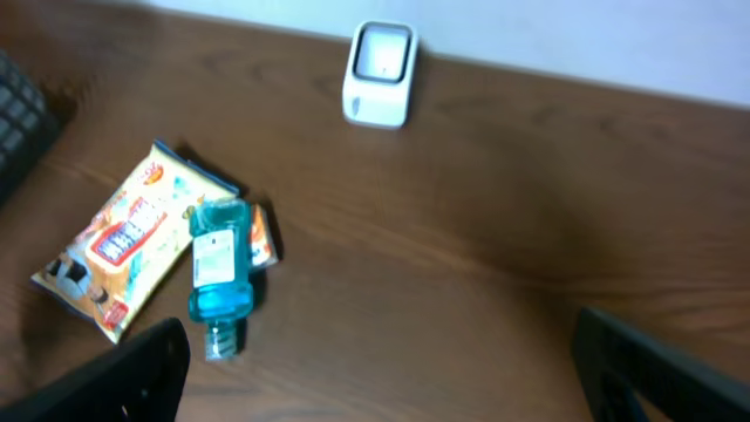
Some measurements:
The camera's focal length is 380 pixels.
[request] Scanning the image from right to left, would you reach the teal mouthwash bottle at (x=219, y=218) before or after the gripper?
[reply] after
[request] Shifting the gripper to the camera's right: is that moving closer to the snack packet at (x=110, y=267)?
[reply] no
